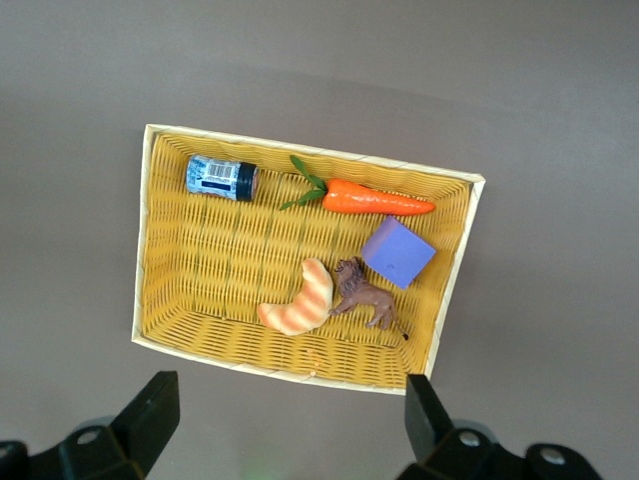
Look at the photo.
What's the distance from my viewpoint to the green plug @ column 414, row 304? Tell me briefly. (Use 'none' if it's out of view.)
none
